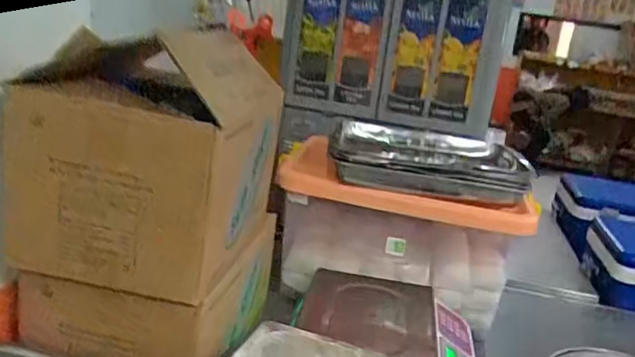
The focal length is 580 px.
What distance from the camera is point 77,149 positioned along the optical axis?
2.183ft

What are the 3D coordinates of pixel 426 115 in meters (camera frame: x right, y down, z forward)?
(0.260, -0.151, 1.380)

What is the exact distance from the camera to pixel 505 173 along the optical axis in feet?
3.446

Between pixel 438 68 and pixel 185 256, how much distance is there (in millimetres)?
825

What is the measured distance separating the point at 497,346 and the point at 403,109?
580mm

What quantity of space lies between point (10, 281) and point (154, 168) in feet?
0.902

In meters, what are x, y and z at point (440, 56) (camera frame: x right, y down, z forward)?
(0.265, -0.263, 1.253)

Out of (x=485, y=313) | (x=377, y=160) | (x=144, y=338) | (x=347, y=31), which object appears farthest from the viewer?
(x=347, y=31)

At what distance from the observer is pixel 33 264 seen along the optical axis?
738 millimetres

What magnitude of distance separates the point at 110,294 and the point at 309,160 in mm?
624

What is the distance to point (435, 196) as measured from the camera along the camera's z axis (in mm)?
1057

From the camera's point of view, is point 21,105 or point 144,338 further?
point 144,338

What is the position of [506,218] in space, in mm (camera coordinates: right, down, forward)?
(356, 75, 1083)

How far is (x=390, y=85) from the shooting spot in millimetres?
1304

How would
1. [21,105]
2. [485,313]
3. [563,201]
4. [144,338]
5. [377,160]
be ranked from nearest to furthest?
[21,105], [144,338], [377,160], [485,313], [563,201]

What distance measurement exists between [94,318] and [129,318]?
0.162 ft

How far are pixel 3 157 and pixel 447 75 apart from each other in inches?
38.83

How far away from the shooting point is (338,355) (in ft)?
2.710

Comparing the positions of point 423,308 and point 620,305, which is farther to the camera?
point 620,305

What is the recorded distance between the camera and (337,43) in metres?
1.375

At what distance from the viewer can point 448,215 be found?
3.496ft

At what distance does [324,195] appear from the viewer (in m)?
1.126

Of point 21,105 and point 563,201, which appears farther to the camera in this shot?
point 563,201
